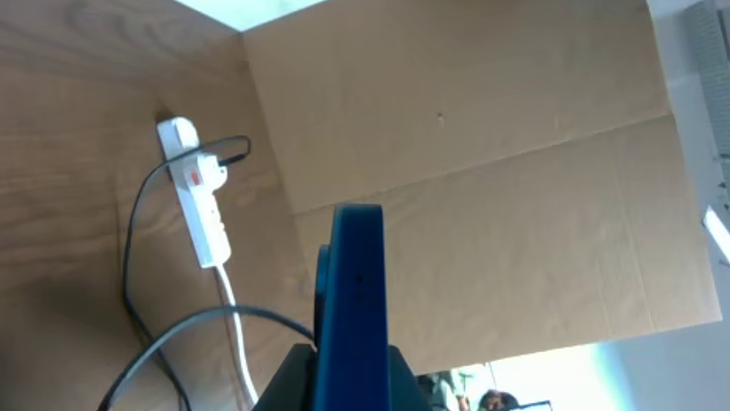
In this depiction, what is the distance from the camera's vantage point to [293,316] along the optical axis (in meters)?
0.970

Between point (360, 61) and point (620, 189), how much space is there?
1.830 feet

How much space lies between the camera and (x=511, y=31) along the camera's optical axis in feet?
3.129

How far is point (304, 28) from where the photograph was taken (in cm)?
103.6

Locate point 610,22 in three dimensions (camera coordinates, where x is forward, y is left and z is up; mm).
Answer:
(915, -445, 332)

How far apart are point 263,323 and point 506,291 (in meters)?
0.488

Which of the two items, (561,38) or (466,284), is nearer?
(561,38)

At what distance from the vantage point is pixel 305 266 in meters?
1.114

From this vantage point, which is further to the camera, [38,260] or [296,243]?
[296,243]

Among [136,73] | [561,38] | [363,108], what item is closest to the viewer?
[136,73]

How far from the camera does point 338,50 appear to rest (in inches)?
40.48

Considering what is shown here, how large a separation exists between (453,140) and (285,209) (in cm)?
37.4

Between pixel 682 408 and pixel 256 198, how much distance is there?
3385 millimetres

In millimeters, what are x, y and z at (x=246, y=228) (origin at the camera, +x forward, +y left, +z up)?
(862, 203, -38)

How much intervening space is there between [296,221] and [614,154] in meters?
0.645

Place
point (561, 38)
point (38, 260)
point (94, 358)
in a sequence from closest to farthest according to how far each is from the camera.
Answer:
1. point (38, 260)
2. point (94, 358)
3. point (561, 38)

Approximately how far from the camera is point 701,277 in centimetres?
95.4

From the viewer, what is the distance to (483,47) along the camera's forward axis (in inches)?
38.15

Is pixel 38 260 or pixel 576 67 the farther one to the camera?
pixel 576 67

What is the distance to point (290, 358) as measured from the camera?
0.275 feet

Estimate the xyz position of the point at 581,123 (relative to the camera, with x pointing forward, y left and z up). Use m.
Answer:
(0.953, -0.405, 0.154)

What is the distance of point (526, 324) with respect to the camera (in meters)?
1.026

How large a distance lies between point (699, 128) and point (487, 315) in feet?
9.238
